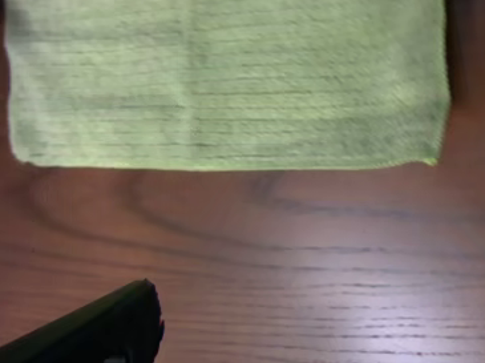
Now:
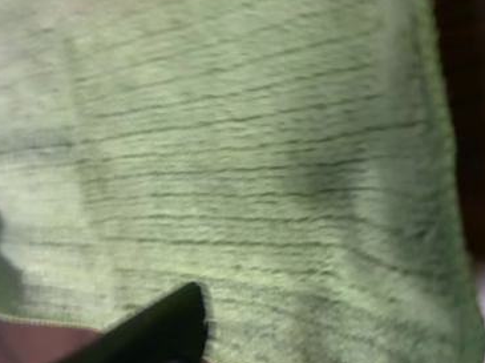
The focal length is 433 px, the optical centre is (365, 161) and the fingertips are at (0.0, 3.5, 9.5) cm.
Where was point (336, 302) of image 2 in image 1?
[365, 118]
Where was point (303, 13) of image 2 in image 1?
out of view
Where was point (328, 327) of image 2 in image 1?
[359, 129]
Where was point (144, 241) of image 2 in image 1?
[228, 94]
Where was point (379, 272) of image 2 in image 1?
[395, 98]
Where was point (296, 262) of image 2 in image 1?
[342, 100]
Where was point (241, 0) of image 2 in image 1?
out of view
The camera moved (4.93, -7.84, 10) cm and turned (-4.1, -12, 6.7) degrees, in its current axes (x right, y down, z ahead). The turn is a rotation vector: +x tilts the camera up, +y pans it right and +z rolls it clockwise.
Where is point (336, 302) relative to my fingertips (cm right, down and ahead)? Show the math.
Same point in image 1: (365, 118)
Lens distortion: small
With the camera's turn undone = (365, 118) rotated by (4.1, 12, -6.7) degrees = (450, 80)
Shift in y = 80 - 302 = -222 px
Pixels from centre = 80 - 161 = -81 px
Depth = (focal length * move down - pixels from centre * move ahead) / shift = (433 * (-7.84) - (-81) * 10) / (-222) = (-3394.72 - (-810)) / (-222) = -2584.72 / (-222) = 11.6 cm
Right of the camera = (x - centre x) * depth / focal length = (336 - 365) * 11.6 / 433 = -0.8 cm
Down from the camera = (y - centre y) * depth / focal length = (302 - 161) * 11.6 / 433 = 3.8 cm
From the fingertips = (right, down, depth) - fingertips = (-0.8, 3.8, 11.6) - (0.0, 3.5, 9.5) = (-0.8, 0.3, 2.1) cm
If I closed now, would that point be between the fingertips? no
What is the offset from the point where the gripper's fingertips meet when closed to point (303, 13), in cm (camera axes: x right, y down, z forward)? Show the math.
Same point in image 1: out of view, so can't triangulate
Depth: about 10.8 cm
Right of the camera = (x - centre x) * depth / focal length = (303 - 365) * 10.8 / 433 = -1.5 cm
Down from the camera = (y - centre y) * depth / focal length = (13 - 161) * 10.8 / 433 = -3.7 cm
From the fingertips = (right, down, depth) - fingertips = (-1.5, -3.7, 10.8) - (0.0, 3.5, 9.5) = (-1.5, -7.2, 1.3) cm
If I closed now, would that point be between the fingertips? no
